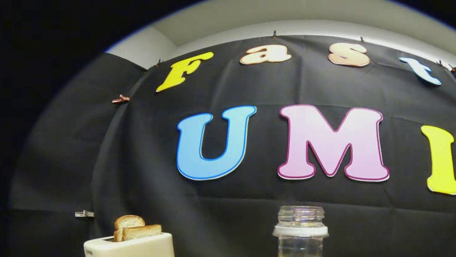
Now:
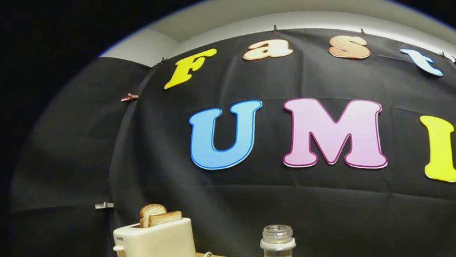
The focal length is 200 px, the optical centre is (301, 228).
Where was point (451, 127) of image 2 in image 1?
[451, 137]
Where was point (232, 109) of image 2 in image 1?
[224, 114]
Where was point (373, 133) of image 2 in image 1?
[374, 143]
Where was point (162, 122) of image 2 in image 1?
[151, 127]
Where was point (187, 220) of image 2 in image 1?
[167, 235]
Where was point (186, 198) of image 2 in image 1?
[168, 211]
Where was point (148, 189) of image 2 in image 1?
[130, 199]
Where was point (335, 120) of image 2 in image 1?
[334, 128]
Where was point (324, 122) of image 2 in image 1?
[323, 131]
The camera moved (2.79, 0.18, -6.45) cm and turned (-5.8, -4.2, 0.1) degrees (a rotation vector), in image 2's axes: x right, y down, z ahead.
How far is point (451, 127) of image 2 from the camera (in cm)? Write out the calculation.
Match in image 1: (451, 137)
Lens distortion: too large to triangulate
Estimated depth ≈ 49.2 cm
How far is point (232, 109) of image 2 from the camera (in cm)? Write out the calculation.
Match in image 1: (224, 114)
Lens distortion: too large to triangulate
Estimated depth ≈ 58.6 cm
